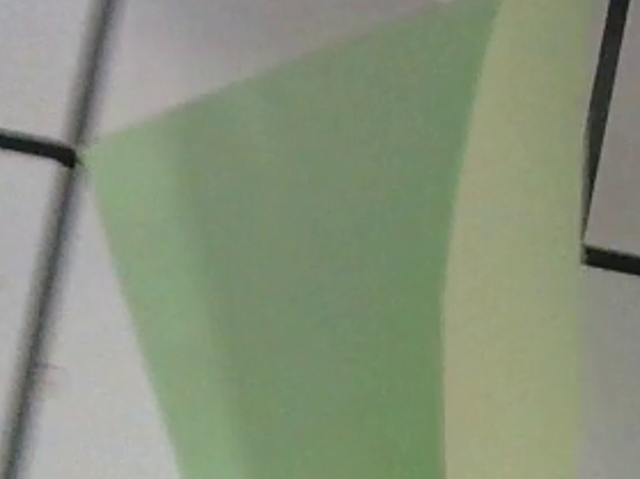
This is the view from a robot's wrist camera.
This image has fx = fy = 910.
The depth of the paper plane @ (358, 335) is 17.3 centimetres.
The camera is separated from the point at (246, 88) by 18.2 centimetres.
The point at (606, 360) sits 17.2 centimetres from the camera.
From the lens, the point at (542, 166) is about 17.2 centimetres away.
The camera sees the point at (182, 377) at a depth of 18.1 centimetres.
